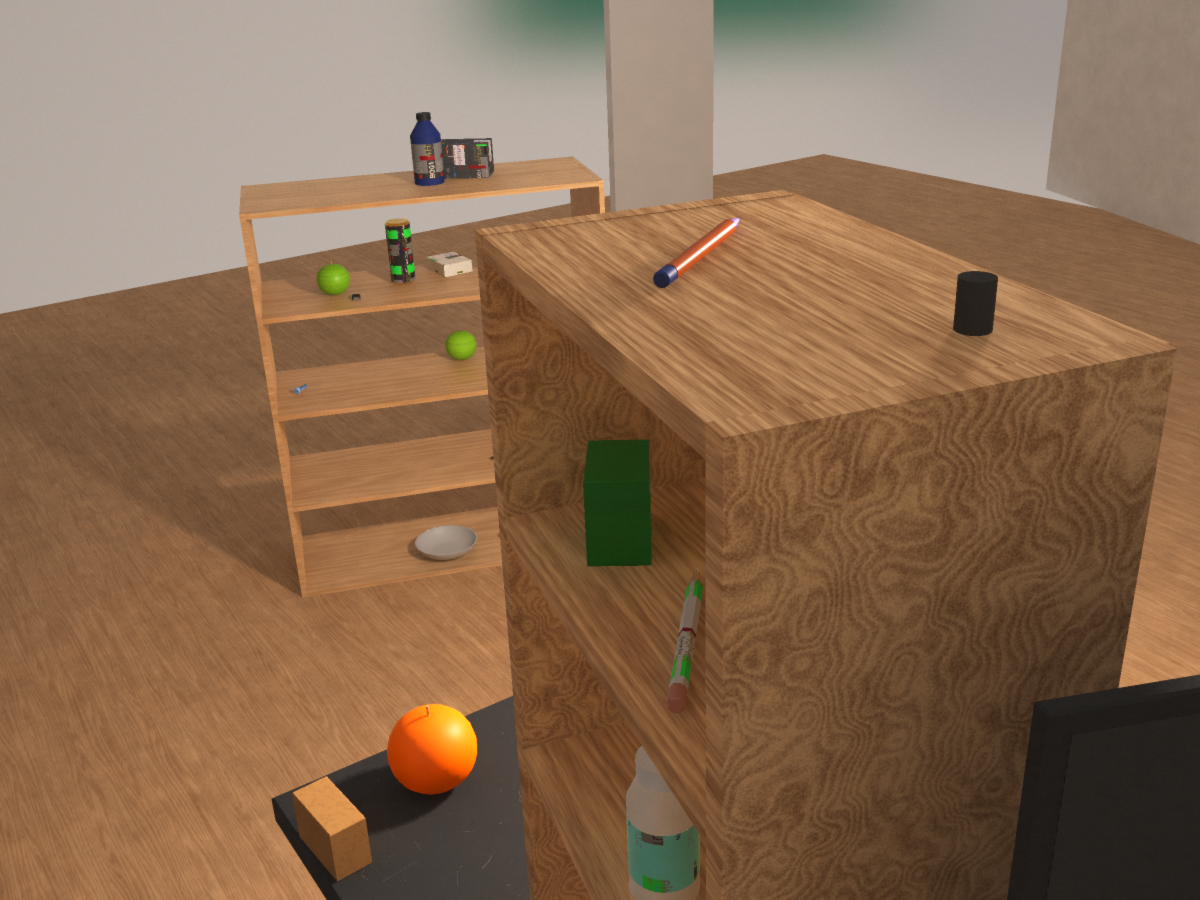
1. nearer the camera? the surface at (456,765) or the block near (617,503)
block near (617,503)
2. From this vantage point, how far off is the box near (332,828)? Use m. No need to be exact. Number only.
1.00
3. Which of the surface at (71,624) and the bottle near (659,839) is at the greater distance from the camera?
surface at (71,624)
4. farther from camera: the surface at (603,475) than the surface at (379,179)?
no
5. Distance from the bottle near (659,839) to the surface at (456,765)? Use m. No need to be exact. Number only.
0.43
